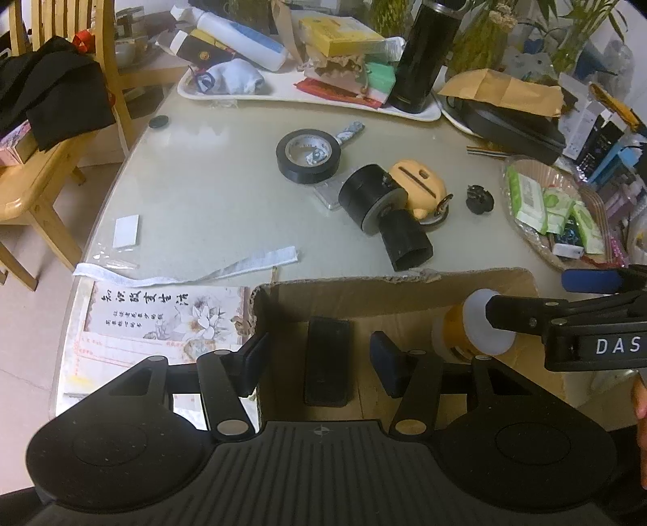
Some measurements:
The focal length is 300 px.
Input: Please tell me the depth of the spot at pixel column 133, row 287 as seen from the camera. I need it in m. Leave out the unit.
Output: 0.233
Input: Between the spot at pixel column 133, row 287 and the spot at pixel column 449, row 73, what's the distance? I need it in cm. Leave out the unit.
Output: 68.5
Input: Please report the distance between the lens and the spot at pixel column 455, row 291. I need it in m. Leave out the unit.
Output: 0.237
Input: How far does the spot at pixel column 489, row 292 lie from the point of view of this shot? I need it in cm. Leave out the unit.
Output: 21.1
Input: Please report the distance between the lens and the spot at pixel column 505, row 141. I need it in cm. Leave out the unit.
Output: 38.3
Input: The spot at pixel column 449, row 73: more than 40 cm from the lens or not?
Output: yes
